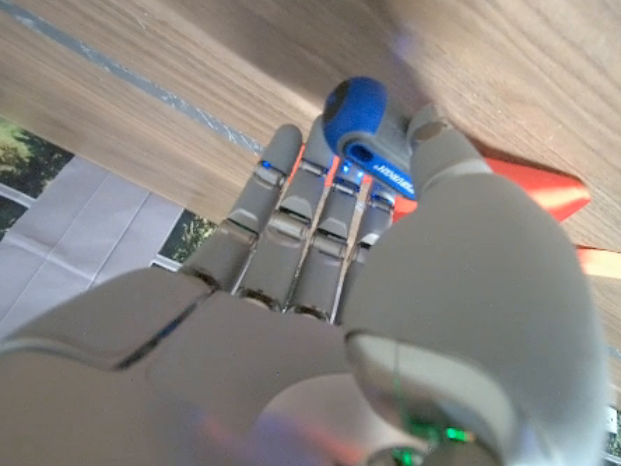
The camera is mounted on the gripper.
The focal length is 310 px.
Prompt: Report the point-to-point distance between the point at (x=116, y=200) and the point at (x=164, y=137). (in inches) Digits only.
Response: 7.9

Prompt: Which object has the greater depth, the point at (x=41, y=157) or the point at (x=512, y=32)?
Response: point at (x=41, y=157)

Prompt: Is the point at (x=494, y=79) at a shallower depth than the point at (x=7, y=130)?
Response: yep

Prompt: The point at (x=164, y=137) — depth in inches? Digits only.
Response: 13.4

